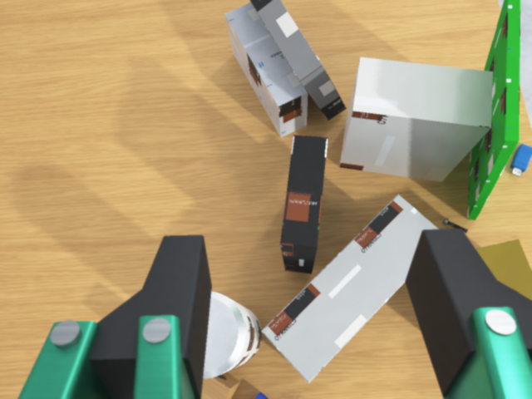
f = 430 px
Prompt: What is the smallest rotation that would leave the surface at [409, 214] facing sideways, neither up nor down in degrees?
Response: 90

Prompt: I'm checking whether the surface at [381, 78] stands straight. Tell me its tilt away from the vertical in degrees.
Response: 90

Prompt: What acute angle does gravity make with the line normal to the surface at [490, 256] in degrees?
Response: 0

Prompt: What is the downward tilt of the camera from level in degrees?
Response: 72

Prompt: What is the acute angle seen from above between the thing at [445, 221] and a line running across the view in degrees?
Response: 28

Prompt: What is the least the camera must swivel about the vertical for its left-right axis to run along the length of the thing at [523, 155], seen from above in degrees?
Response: 62

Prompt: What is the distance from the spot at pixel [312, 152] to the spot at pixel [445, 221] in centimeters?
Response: 17.4

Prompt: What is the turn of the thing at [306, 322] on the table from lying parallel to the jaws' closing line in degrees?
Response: 42

